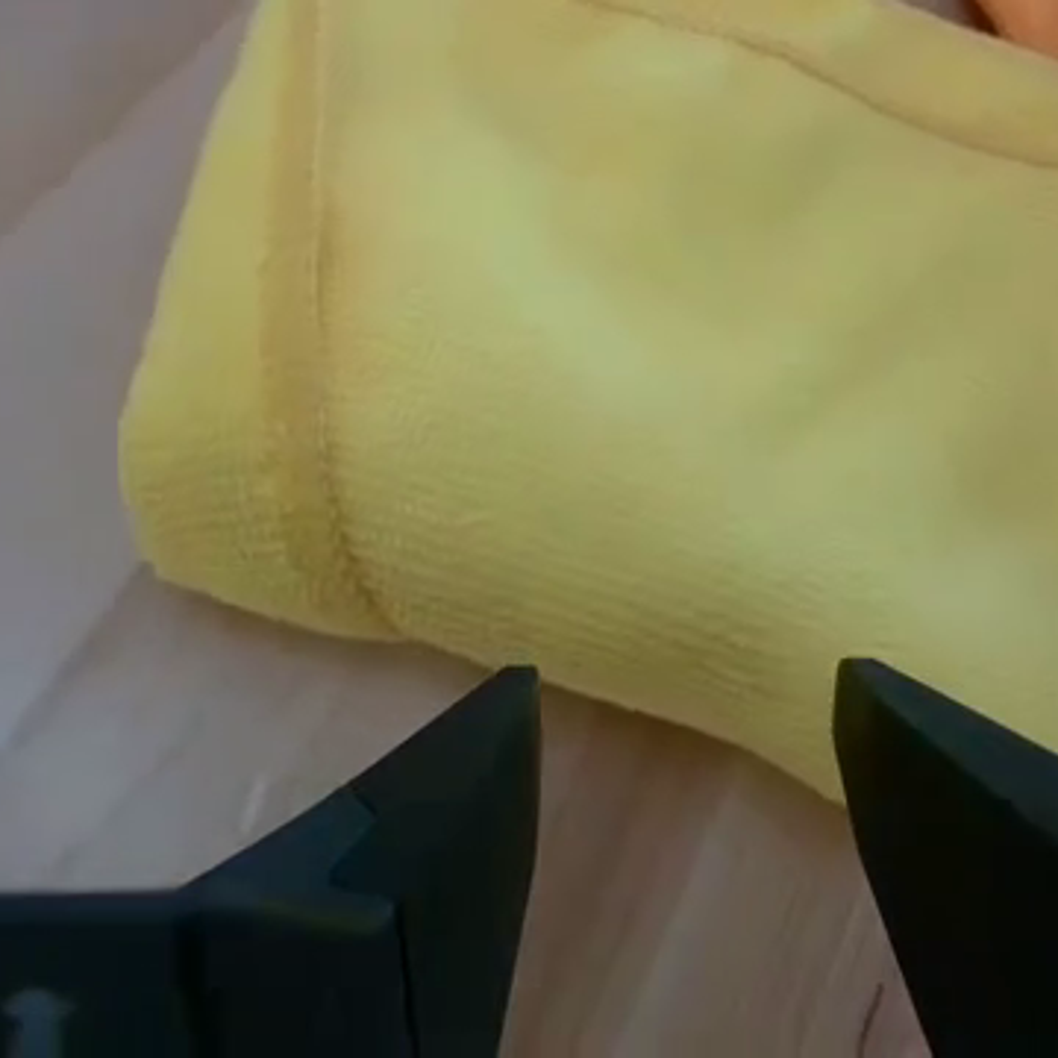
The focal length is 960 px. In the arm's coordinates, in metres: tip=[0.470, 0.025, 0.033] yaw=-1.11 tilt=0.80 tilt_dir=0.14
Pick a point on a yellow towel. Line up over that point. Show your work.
Yellow towel: pixel (727, 327)
Going straight down, the gripper lands at: (598, 752)
Error right in the picture ~ 0.011 m
Error up in the picture ~ 0.057 m
Picture right, in the arm's axes = (cos(yaw), sin(yaw)) = (cos(-1.11), sin(-1.11)) = (0.445, -0.896)
Picture up, in the arm's axes = (-sin(yaw), cos(yaw)) = (0.896, 0.445)
Move = error right * picture right + error up * picture up = 0.011 * (0.445, -0.896) + 0.057 * (0.896, 0.445) = (0.056, 0.016) m
Target = tip + move = (0.470, 0.025) + (0.056, 0.016) = (0.526, 0.041) m
Length of the move = sqrt(0.056**2 + 0.016**2) = 0.058 m
Lined up before the move (within 0.02 m)? 0.058 >= 0.02, so no
